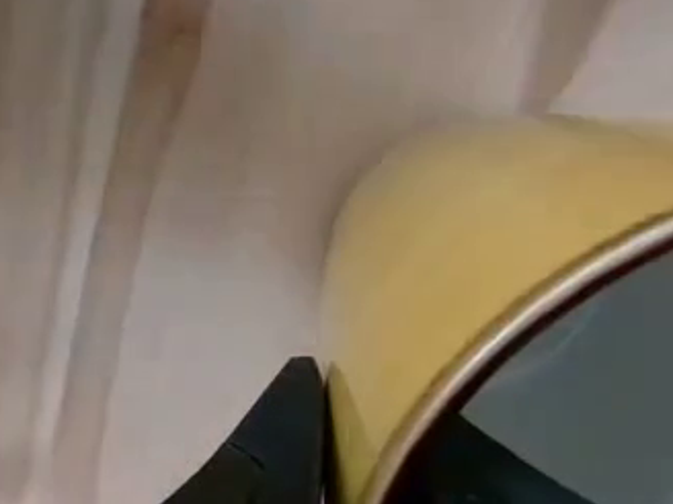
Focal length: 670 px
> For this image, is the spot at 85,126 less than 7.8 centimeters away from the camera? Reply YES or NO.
NO.
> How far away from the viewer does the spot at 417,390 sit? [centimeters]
About 6.8 centimeters.
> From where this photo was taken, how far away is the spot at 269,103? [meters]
About 0.170 meters.
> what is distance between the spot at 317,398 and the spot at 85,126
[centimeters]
About 10.7 centimeters.
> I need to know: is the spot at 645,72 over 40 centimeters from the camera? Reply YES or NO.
NO.
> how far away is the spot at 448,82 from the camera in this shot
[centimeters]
About 17.9 centimeters.
